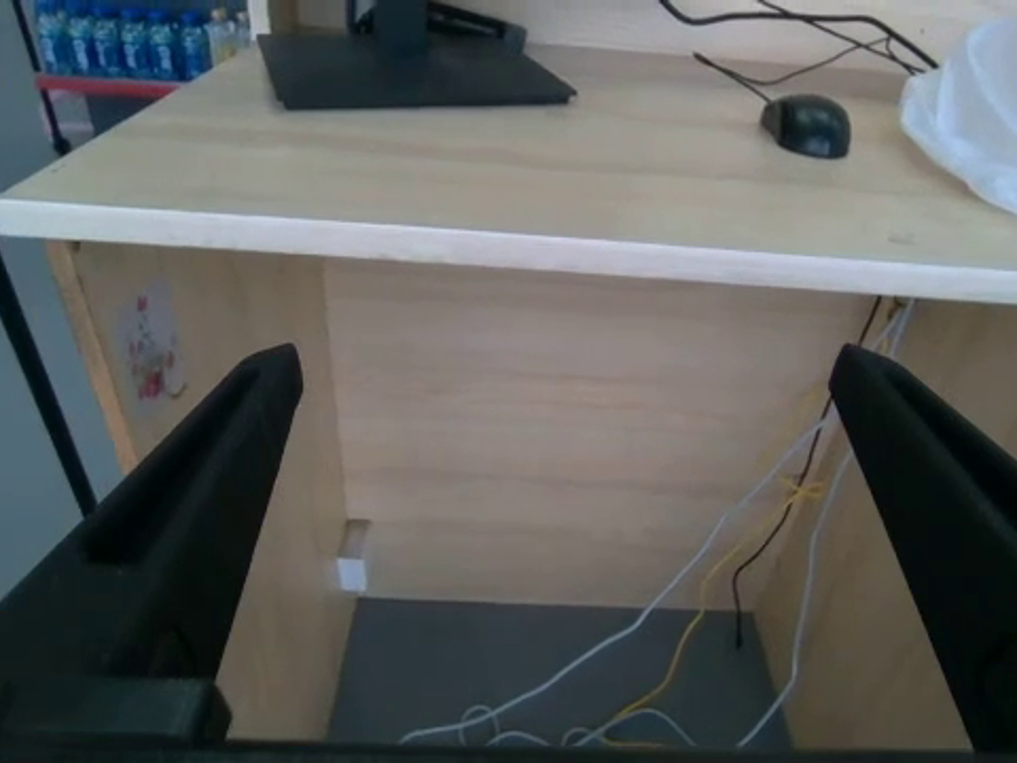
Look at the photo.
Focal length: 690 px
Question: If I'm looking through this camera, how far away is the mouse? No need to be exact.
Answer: 19 inches

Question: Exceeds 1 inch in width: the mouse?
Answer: yes

